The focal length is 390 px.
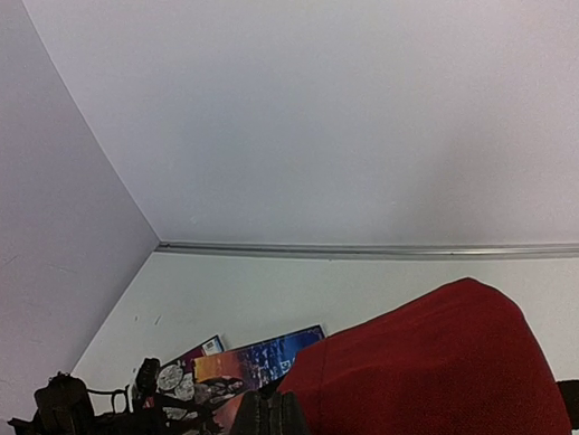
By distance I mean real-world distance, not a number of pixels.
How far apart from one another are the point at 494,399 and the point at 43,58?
897 mm

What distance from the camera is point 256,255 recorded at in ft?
2.627

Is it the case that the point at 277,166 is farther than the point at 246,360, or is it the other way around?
the point at 277,166

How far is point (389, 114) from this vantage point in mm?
541

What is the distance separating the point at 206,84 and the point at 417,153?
362 mm

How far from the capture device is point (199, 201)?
32.32 inches

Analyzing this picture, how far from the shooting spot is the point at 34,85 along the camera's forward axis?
642 millimetres

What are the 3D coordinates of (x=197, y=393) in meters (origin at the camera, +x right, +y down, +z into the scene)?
(-0.133, 0.256, 0.512)

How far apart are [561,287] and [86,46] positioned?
3.089 ft

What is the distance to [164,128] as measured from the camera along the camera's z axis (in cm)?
70.8

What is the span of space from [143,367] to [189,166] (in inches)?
16.06

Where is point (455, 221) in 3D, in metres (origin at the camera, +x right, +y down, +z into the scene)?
(0.289, 0.008, 0.629)

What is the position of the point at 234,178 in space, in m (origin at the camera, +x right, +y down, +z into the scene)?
(-0.107, -0.076, 0.739)

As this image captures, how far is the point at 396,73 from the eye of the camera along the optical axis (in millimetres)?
494

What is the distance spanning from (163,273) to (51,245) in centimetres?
26.6

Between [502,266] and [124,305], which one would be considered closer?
[502,266]

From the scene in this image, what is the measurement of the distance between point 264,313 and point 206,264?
22.1 centimetres

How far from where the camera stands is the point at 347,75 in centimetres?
52.3

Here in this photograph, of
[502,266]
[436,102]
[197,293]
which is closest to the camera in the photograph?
[436,102]

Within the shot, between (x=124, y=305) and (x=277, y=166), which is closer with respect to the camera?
(x=277, y=166)

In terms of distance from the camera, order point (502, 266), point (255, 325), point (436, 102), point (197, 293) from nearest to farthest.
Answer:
point (436, 102), point (502, 266), point (255, 325), point (197, 293)

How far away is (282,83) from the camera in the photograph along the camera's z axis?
0.565m

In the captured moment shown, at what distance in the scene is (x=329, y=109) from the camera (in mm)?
570
